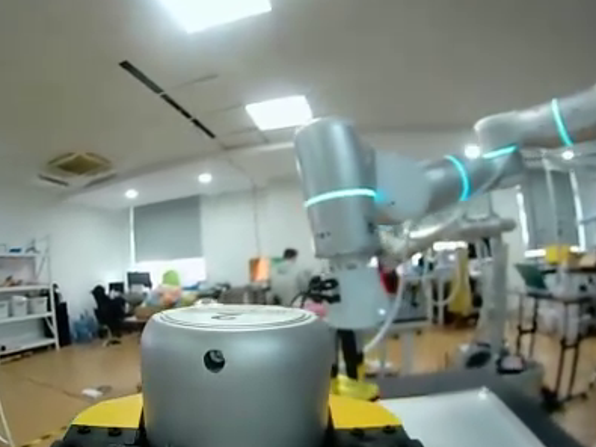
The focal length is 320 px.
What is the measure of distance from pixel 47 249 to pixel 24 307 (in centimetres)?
103.2

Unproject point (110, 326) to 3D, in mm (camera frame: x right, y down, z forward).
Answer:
(-3002, 1648, 4340)

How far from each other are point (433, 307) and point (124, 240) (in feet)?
18.531

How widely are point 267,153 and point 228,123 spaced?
2.918 ft

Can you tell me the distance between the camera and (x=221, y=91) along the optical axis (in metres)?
2.705

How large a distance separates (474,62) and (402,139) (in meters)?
1.767

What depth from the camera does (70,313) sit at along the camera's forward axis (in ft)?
13.548

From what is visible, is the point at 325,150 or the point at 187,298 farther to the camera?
the point at 187,298

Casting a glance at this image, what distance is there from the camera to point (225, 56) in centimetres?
222.0

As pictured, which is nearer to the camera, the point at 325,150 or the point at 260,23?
the point at 325,150

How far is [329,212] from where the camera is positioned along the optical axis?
40.9 centimetres

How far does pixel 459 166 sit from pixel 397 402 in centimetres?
45.4

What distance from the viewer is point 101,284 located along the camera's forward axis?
4.919 meters

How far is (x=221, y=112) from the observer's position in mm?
3085

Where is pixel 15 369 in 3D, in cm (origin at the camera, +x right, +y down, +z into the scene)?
(-315.8, 160.2, 227.9)

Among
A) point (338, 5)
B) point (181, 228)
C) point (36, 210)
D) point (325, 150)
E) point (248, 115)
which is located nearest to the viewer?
point (325, 150)

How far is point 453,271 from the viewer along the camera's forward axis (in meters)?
4.500

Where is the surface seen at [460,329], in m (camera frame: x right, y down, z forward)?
(2.220, 1.313, 3.695)

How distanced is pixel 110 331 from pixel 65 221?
6.772 feet

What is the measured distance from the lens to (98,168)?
3.804 meters

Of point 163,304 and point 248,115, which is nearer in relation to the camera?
point 163,304

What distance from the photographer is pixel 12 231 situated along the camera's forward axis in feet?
10.907

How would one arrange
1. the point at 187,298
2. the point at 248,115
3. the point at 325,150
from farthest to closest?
the point at 248,115, the point at 187,298, the point at 325,150
